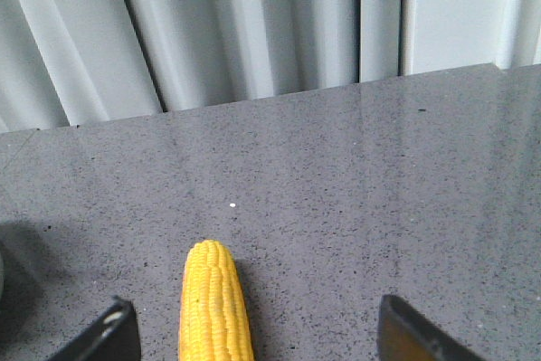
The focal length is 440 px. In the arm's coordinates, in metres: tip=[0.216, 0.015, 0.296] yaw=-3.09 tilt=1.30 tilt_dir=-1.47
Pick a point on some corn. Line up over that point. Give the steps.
Corn: at (217, 347)
Spot straight below the gripper: below the picture
Offset right in the picture: about -0.049 m
Offset up in the picture: about 0.096 m
Picture right, in the arm's axes = (cos(yaw), sin(yaw)) = (cos(-3.09), sin(-3.09)) = (-0.999, -0.052)
Picture up, in the arm's axes = (-sin(yaw), cos(yaw)) = (0.052, -0.999)
Move = offset right * picture right + offset up * picture up = -0.049 * (-0.999, -0.052) + 0.096 * (0.052, -0.999) = (0.054, -0.093) m
New position = tip + move = (0.216, 0.015) + (0.054, -0.093) = (0.270, -0.078) m
Length of the move = sqrt(0.054^2 + (-0.093)^2) = 0.108 m
Lined up before the move (within 0.02 m)? 0.108 >= 0.02, so no
